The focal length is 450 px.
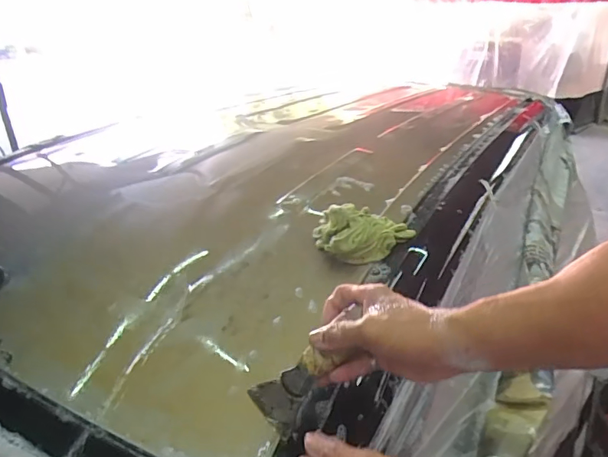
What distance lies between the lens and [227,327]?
0.57 meters

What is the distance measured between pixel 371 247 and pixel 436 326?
0.27 meters

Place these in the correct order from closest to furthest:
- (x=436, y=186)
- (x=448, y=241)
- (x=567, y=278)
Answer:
(x=567, y=278) < (x=448, y=241) < (x=436, y=186)

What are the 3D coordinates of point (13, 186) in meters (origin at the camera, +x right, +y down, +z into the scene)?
(-1.057, -0.152, 1.646)

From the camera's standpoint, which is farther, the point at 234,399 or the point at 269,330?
the point at 269,330

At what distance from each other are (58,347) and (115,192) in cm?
36.7

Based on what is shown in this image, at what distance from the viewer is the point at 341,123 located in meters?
1.26

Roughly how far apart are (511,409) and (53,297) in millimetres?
680

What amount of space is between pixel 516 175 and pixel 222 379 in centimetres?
81.1

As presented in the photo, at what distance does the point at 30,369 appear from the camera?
567 mm

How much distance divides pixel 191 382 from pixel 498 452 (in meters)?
0.39

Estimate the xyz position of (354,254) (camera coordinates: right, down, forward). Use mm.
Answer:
(71, 37, 639)

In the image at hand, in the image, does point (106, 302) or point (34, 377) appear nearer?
point (34, 377)

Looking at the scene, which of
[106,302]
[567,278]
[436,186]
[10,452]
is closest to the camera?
[567,278]

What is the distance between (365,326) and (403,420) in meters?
0.16

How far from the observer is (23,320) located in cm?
63.5

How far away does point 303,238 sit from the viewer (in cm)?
69.8

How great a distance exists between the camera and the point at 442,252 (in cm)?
76.3

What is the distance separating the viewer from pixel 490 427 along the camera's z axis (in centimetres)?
62.0

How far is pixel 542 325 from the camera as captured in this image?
358 millimetres

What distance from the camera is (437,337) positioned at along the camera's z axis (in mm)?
379

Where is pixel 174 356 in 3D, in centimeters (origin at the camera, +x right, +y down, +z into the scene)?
(-15.6, 15.4, 54.7)

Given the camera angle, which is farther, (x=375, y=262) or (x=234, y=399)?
(x=375, y=262)
